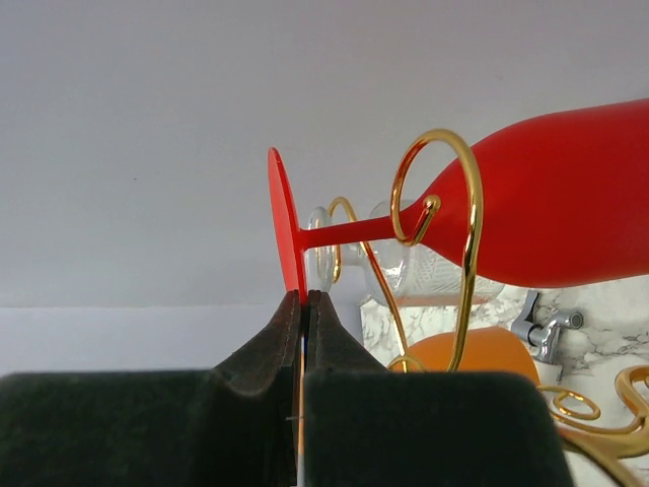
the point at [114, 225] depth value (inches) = 23
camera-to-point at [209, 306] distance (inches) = 39
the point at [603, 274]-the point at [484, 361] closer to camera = point at [603, 274]
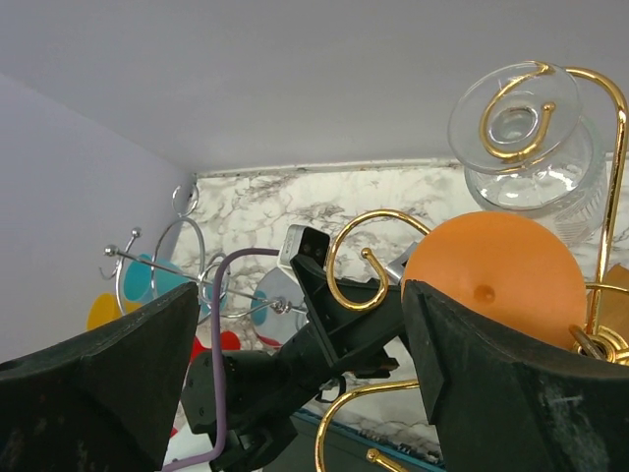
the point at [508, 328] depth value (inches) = 4
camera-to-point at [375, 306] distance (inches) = 11
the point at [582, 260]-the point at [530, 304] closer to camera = point at [530, 304]
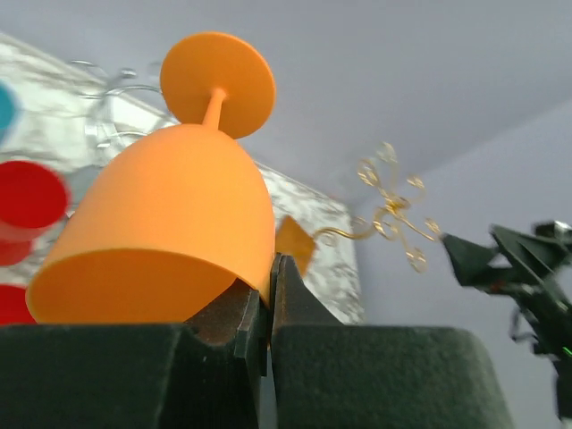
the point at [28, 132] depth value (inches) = 22
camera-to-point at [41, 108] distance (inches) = 23
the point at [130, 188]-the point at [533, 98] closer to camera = point at [130, 188]
